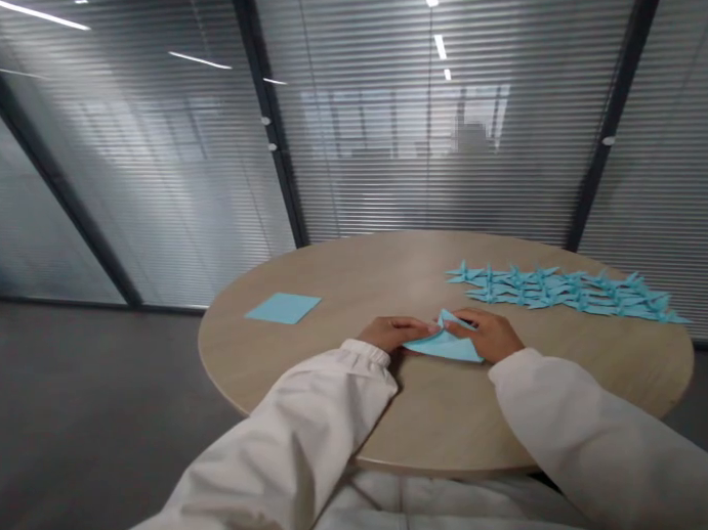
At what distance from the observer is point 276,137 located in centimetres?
124.2

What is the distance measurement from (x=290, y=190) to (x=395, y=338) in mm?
1118

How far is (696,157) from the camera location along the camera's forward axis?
89.4 centimetres

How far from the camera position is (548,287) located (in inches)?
23.18

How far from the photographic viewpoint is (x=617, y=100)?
85.5 centimetres

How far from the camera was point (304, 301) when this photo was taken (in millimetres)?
633

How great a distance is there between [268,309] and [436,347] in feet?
1.077

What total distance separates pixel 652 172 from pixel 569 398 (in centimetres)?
114.1

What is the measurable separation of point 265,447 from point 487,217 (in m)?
1.871

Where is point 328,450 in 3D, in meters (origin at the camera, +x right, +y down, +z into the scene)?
(-0.023, 0.229, 0.308)

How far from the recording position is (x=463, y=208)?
1958mm

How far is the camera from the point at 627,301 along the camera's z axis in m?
0.516

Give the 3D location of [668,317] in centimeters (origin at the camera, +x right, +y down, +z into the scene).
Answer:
(50.8, 11.3, 46.0)

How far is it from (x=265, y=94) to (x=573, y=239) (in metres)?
1.261

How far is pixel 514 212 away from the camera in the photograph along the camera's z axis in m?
1.878

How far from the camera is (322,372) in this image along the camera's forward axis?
0.353 m

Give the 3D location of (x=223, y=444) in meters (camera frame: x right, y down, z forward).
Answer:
(-0.114, 0.212, 0.308)

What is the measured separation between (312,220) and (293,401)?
129.1 centimetres
